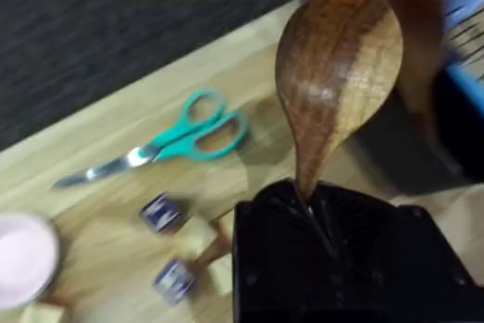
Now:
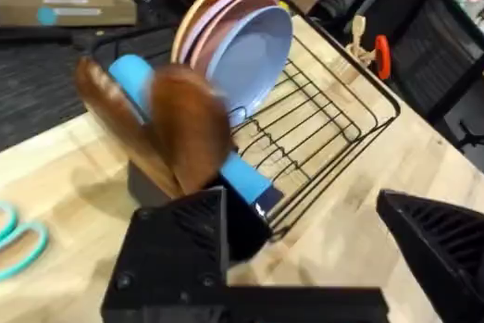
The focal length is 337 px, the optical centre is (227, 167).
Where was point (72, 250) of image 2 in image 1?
[267, 142]
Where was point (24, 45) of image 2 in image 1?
out of view
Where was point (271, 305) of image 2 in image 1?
on the gripper
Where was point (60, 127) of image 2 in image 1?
[253, 23]
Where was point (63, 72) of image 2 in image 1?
out of view
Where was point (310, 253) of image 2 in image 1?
out of view
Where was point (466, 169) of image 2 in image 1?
out of view
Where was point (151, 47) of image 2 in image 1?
out of view
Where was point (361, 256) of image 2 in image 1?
out of view
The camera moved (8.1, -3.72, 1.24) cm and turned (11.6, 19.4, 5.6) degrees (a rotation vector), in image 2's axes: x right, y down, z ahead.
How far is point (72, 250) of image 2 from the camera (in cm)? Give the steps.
Same point in image 1: (267, 142)
Lens distortion: small
Without the rotation = (267, 142) rotated by (-11.6, -19.4, -5.6) degrees = (152, 213)
Disparity in x = 152 - 72 = 80 px
Pixels from centre = 152 - 227 = -75 px
Depth = (focal length * move right - pixels from centre * move ahead) / disparity = (337 * 8.1 - (-75) * 1.24) / 80 = (2729.7 - (-93)) / 80 = 2822.7 / 80 = 35.3 cm
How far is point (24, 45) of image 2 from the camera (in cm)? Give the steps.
Same point in image 1: out of view, so can't triangulate
Estimated depth ~ 141.8 cm
